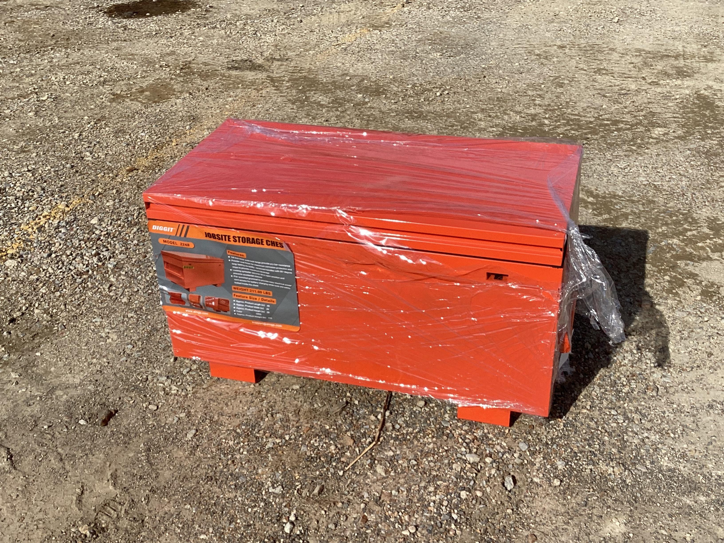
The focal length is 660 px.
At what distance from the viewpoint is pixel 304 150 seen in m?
2.75

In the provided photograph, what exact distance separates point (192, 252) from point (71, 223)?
193 cm

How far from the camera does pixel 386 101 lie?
18.2 ft

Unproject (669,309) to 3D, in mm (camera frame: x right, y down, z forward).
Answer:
(1484, 186, 3174)

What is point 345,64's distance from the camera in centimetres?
636

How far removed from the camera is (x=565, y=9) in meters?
7.78

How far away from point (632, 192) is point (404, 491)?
2753mm

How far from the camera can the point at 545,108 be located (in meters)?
5.37

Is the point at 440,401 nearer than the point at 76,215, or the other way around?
the point at 440,401

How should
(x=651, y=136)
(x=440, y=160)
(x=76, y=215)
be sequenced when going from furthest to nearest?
(x=651, y=136)
(x=76, y=215)
(x=440, y=160)

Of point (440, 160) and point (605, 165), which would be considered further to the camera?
point (605, 165)

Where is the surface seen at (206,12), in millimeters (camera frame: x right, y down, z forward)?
(-1885, -3128, 7965)

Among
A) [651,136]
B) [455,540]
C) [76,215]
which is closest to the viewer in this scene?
[455,540]

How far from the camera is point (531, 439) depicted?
250 centimetres

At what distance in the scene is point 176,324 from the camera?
265cm

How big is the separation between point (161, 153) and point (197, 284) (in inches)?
104

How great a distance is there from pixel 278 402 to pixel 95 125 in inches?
141

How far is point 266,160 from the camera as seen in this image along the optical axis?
2.66 metres

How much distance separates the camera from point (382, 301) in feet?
7.71

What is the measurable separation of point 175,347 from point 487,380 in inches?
50.4

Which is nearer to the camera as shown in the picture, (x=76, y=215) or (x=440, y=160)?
(x=440, y=160)

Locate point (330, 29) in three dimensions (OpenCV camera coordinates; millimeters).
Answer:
(-346, -2683, 7309)

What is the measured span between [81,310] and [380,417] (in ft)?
5.50
